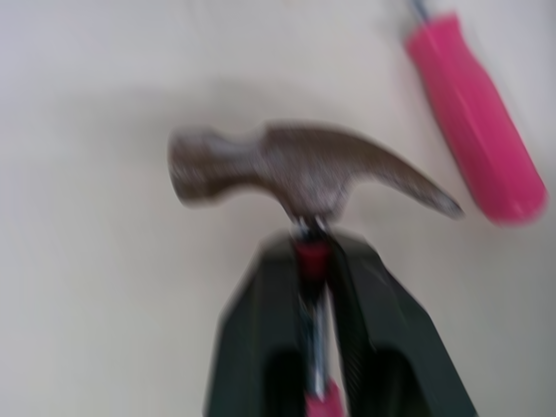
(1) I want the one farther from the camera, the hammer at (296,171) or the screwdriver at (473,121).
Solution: screwdriver
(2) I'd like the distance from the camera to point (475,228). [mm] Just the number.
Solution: 145
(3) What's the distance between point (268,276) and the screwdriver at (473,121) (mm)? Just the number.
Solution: 114
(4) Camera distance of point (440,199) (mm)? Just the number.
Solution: 85
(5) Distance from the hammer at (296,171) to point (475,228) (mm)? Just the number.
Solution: 102
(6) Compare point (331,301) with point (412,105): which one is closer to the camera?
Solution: point (331,301)
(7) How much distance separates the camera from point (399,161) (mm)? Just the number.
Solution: 83
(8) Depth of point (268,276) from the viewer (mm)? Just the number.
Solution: 73
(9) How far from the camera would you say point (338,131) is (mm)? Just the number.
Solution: 86
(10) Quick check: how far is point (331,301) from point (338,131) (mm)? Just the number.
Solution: 44
